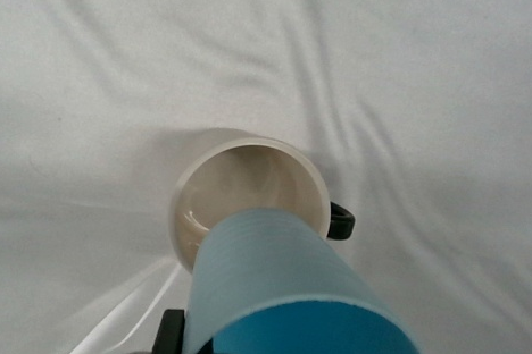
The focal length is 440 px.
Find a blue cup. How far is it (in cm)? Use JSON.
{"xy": [306, 298], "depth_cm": 11.7}
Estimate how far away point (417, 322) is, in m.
0.382
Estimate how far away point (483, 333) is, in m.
0.395
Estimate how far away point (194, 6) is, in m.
0.300
